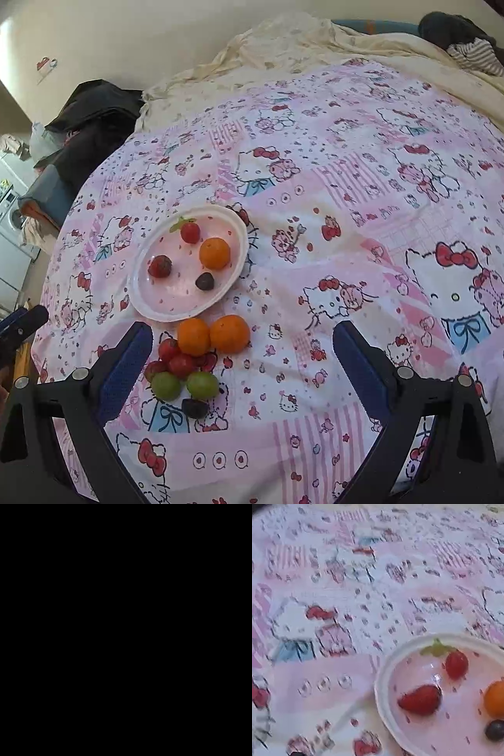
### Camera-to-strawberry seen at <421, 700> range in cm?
29.6 cm.

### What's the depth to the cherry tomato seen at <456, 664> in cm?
34.3 cm.

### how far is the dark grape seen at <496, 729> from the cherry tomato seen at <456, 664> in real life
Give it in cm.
9.5 cm.

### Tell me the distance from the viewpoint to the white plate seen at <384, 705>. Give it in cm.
28.8 cm.

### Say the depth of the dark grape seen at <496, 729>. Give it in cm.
28.0 cm.

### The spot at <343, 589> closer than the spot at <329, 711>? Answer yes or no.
No.

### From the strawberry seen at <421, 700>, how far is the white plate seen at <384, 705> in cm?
3.9 cm.

